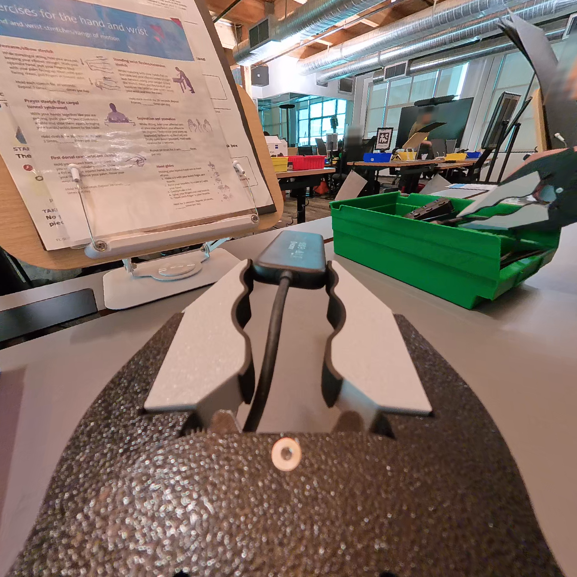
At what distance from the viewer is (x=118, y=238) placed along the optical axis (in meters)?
0.27

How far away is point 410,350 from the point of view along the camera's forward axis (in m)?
0.08

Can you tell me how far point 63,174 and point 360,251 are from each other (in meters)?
0.42

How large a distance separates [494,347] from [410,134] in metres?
4.89

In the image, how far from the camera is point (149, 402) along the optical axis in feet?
0.21

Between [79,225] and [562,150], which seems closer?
[79,225]

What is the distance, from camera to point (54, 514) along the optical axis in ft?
0.15

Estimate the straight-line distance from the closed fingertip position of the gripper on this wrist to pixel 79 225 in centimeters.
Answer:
24.4

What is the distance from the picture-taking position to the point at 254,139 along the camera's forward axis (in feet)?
1.28

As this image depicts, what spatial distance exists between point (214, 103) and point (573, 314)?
56.1cm

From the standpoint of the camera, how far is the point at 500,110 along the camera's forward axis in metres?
1.62

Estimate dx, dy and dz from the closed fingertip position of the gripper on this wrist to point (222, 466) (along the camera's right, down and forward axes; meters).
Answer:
(-0.013, 0.050, -0.104)

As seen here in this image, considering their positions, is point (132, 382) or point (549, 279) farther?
point (549, 279)

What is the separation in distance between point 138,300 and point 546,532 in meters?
0.44

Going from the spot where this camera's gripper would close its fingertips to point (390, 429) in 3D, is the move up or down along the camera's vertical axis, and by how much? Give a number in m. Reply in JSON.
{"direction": "down", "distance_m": 0.049}

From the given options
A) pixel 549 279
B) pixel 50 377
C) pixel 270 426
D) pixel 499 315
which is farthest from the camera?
pixel 549 279

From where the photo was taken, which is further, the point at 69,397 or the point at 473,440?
the point at 69,397

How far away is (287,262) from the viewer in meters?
0.13

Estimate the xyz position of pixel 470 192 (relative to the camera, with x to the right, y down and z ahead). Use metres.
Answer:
(0.900, -0.475, 1.199)

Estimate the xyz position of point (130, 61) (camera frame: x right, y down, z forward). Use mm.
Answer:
(-196, -283, 302)

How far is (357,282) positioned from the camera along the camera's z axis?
113mm

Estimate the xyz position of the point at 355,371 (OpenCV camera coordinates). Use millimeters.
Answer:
(20, 25, 72)

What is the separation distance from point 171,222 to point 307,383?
0.819ft

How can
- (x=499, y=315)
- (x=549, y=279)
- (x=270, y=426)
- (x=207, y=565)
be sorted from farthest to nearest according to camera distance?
(x=549, y=279) → (x=499, y=315) → (x=270, y=426) → (x=207, y=565)

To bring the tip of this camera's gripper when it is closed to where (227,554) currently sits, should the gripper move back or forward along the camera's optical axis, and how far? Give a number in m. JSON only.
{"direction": "back", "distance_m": 0.114}

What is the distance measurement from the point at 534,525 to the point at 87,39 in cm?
49.1

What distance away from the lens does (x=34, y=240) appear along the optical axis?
9.51 inches
